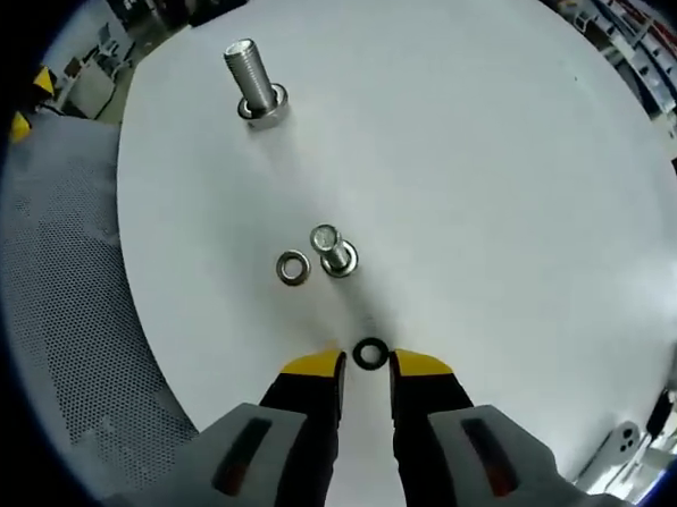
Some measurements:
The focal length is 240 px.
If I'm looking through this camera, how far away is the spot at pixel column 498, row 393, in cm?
~10.9 centimetres
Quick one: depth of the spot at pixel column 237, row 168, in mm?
~143 millimetres
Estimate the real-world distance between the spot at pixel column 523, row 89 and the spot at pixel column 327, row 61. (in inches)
~7.6 inches
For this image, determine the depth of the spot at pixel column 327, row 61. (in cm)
~15.5 centimetres
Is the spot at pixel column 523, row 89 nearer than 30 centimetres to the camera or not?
yes
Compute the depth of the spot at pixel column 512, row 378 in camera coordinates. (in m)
~0.109 metres
